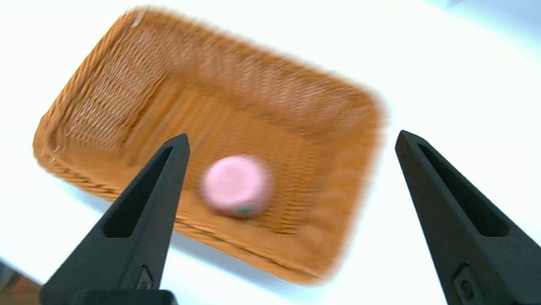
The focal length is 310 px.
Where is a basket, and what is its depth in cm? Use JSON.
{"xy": [171, 78], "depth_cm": 39.7}
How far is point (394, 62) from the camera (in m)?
0.45
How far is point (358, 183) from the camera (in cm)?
30.1
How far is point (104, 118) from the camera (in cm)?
34.3
